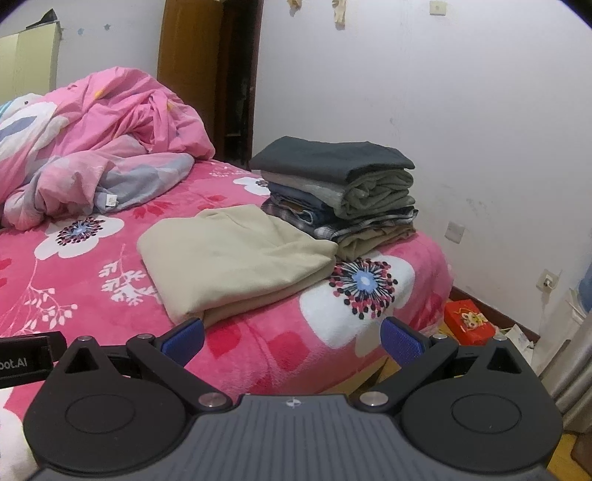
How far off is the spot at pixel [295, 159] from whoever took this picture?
47.2cm.
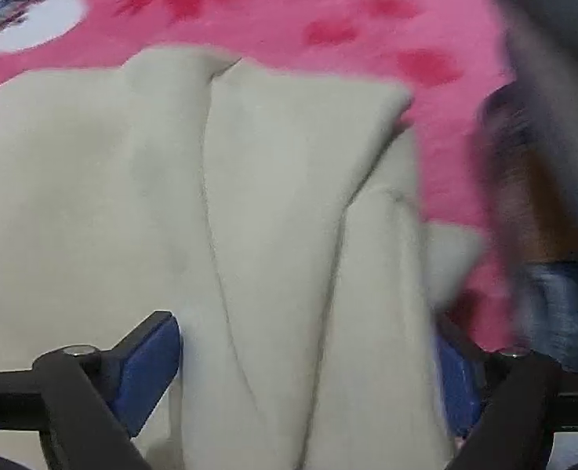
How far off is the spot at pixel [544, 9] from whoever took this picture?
13.3cm.
